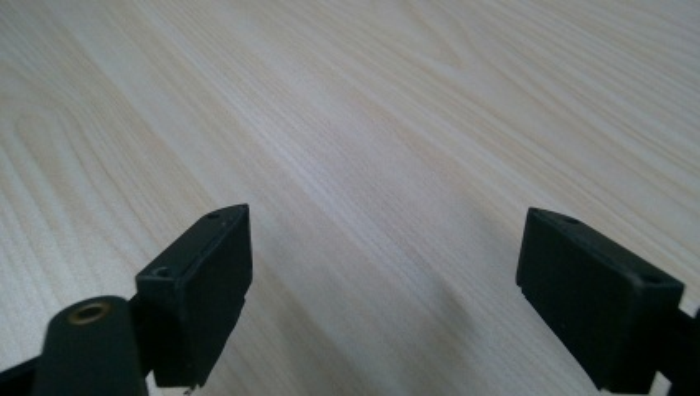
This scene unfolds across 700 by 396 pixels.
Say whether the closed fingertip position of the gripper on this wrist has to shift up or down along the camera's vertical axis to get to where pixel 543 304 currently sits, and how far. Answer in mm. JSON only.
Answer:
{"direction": "down", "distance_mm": 19}

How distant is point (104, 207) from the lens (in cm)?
12.7

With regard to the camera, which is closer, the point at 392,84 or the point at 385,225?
the point at 385,225

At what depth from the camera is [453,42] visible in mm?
182

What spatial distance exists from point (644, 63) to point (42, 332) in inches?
11.09

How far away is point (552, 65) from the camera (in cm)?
18.0

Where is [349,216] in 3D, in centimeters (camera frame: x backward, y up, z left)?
(-13.3, -0.7, 0.0)

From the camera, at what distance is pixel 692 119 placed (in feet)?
0.56

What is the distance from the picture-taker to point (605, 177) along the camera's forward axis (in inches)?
5.92

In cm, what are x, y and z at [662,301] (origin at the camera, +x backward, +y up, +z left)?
(-6.1, -1.8, -5.4)

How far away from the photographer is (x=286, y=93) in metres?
0.16

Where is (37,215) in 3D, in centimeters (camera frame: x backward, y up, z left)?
(-12.4, -0.6, 10.8)

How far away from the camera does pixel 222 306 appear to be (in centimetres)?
7.6

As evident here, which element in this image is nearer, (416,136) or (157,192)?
(157,192)

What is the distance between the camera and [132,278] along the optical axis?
0.12 metres

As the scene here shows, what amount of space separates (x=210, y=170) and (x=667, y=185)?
0.618 ft

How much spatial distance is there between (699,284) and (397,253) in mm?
112

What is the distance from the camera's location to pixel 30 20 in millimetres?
166

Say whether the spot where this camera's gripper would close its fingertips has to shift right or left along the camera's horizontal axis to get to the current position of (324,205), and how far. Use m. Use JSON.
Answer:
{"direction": "left", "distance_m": 0.018}

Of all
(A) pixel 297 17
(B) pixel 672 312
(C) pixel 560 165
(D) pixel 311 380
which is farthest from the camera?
(A) pixel 297 17

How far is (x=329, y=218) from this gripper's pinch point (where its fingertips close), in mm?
25

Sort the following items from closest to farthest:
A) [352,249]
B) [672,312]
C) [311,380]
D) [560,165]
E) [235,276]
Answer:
[672,312] → [235,276] → [311,380] → [352,249] → [560,165]

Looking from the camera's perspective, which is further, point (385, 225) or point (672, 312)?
point (385, 225)

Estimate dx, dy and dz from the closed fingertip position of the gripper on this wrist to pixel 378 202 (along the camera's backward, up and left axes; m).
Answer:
(-0.024, 0.005, -0.002)

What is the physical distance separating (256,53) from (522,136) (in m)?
0.13

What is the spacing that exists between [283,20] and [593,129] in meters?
0.16
